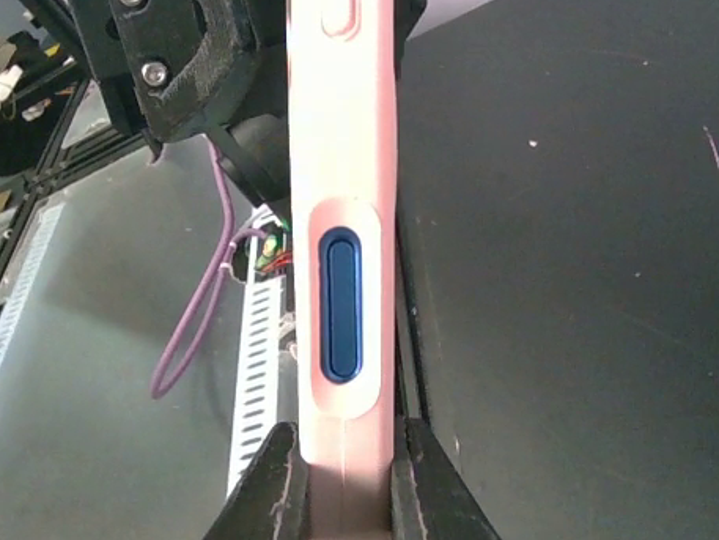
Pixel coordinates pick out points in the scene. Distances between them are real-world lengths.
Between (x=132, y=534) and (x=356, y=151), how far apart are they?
47.1 centimetres

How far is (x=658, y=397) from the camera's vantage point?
1.155 feet

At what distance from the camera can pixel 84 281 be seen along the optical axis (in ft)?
2.322

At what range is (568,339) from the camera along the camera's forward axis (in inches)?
15.62

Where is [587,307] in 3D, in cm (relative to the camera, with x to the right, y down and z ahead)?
(14.6, 2.4, 40.3)

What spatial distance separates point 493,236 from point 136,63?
1.147 ft

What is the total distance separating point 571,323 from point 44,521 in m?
0.447

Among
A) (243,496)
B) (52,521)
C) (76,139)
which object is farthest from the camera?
(76,139)

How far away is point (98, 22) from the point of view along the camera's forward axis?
17.8cm

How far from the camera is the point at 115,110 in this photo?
18.8 centimetres

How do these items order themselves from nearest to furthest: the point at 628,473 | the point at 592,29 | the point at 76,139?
the point at 628,473, the point at 592,29, the point at 76,139

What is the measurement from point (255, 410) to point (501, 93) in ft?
1.169

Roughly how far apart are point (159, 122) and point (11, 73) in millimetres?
1363

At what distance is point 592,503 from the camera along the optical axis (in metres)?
0.336

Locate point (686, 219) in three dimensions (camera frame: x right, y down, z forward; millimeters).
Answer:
(213, -33, 408)

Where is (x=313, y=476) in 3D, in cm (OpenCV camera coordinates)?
(-0.6, 2.5, 7.7)

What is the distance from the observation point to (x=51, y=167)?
3.195 ft

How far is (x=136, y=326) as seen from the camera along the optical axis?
607 mm

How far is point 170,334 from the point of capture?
575 mm

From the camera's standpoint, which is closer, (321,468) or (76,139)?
(321,468)

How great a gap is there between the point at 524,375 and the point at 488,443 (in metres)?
0.049

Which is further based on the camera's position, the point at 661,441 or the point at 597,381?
the point at 597,381

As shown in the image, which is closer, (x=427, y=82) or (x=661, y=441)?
(x=661, y=441)
